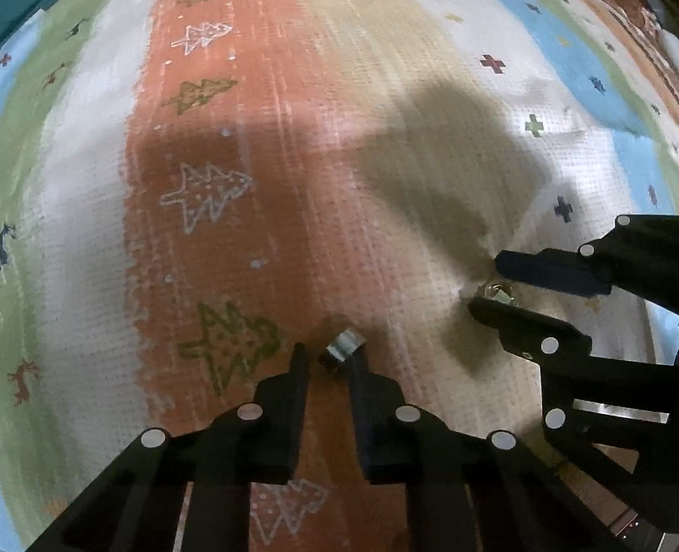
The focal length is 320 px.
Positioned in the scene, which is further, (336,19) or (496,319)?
(336,19)

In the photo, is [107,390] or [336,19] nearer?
[107,390]

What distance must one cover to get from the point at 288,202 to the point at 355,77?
0.086 m

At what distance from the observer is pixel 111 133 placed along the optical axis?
0.417ft

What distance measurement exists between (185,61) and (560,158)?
0.240m

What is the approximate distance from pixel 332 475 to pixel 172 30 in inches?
11.11

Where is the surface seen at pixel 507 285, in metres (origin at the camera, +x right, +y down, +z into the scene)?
(0.080, 0.004, 0.136)

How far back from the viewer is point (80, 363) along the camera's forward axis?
10.5 cm

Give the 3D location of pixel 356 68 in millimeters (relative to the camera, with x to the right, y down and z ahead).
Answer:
(11, -119, 152)

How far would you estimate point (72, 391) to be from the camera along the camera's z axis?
0.101 meters

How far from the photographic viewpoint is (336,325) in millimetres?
123

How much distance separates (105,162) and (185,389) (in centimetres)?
12.2

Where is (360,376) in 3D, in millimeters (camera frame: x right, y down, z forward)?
(7, 31, 93)

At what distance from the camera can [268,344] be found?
0.385ft

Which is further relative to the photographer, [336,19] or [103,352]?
[336,19]

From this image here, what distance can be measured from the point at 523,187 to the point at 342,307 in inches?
4.66

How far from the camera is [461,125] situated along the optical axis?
5.88 inches

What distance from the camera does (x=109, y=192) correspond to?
0.121 m

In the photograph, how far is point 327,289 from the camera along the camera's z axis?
4.94 inches

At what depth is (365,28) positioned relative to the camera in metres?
0.161

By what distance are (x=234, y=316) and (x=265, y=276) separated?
0.067 ft
